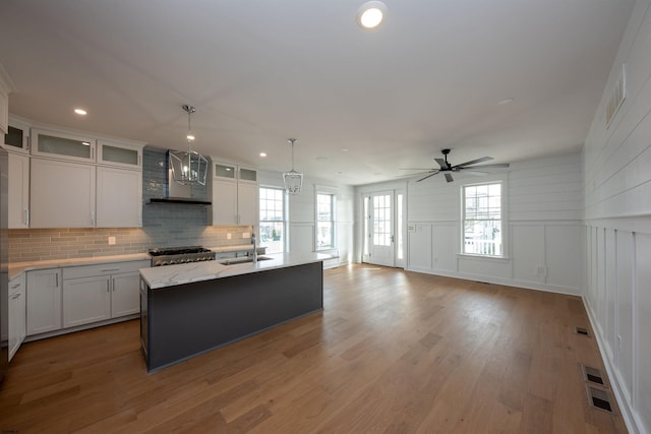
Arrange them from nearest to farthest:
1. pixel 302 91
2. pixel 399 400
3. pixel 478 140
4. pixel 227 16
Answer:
1. pixel 227 16
2. pixel 399 400
3. pixel 302 91
4. pixel 478 140

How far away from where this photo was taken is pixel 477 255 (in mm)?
5883

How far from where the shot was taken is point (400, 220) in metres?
7.45

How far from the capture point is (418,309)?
4.05 meters

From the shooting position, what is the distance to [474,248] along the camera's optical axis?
600cm

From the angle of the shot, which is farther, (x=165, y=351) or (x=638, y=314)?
(x=165, y=351)

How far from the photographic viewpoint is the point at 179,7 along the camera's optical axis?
1487 mm

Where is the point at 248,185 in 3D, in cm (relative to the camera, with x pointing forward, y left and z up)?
(532, 163, 67)

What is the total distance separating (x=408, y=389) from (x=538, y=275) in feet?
15.3

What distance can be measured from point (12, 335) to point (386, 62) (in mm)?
4523

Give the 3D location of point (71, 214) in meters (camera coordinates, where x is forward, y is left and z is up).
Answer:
(3.40, 3.43, 0.03)

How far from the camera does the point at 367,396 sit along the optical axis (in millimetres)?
2088

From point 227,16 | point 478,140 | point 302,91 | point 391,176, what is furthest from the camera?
point 391,176

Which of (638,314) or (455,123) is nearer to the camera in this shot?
(638,314)

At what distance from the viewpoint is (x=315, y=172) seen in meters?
6.32

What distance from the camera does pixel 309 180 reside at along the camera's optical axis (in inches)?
275

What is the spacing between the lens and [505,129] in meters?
3.47

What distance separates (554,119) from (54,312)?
6.68 metres

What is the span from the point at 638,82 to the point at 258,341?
389 cm

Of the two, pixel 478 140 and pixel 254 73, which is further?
pixel 478 140

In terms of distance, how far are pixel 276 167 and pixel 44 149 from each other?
3.53 metres

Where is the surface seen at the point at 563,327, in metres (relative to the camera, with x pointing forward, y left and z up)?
(3.36, -3.18, -1.48)

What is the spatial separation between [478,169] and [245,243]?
5.26 meters
